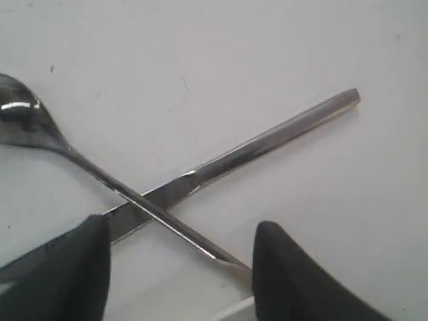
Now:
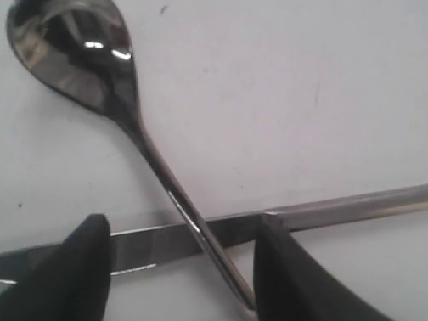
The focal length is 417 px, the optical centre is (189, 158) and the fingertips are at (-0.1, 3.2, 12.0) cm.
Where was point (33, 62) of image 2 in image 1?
out of view
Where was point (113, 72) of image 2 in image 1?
[30, 118]
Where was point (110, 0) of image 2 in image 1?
[6, 76]
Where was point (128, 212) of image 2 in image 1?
[85, 206]
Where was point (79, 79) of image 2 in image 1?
[7, 129]
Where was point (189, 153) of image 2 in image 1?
[110, 152]
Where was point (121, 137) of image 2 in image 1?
[58, 158]
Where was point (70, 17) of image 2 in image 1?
out of view
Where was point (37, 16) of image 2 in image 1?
out of view
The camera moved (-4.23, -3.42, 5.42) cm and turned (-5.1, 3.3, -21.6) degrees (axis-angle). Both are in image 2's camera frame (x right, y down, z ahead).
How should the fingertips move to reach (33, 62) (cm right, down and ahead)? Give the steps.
Match in image 1: out of view, so can't triangulate
Estimated depth ≈ 11.3 cm
Right of the camera = (x - centre x) × depth / focal length = (33 - 189) × 11.3 / 417 = -4.2 cm
Down from the camera = (y - centre y) × depth / focal length = (62 - 158) × 11.3 / 417 = -2.6 cm
From the fingertips = (right, down, depth) - fingertips = (-4.2, -2.6, 11.3) - (-0.1, 3.2, 12.0) = (-4.1, -5.8, -0.7) cm
Would closing now pinch that exact spot? no
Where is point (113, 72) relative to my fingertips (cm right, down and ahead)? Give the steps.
Match in image 1: (30, 118)
Lens distortion: small
Corrected for the turn = (30, 118) rotated by (5.1, -3.3, 21.6) degrees = (33, 17)
Parallax in x = 33 - 113 = -80 px
Pixels from centre = 33 - 189 = -156 px
Depth = (focal length × move right - pixels from centre × move ahead) / parallax = (417 × (-4.23) - (-156) × 5.42) / (-80) = (-1763.91 - (-845.52)) / (-80) = -918.39 / (-80) = 11.5 cm
Right of the camera = (x - centre x) × depth / focal length = (113 - 189) × 11.5 / 417 = -2.1 cm
Down from the camera = (y - centre y) × depth / focal length = (72 - 158) × 11.5 / 417 = -2.4 cm
From the fingertips = (right, down, depth) - fingertips = (-2.1, -2.4, 11.5) - (-0.1, 3.2, 12.0) = (-2.0, -5.6, -0.5) cm
Would closing now pinch that exact spot? no
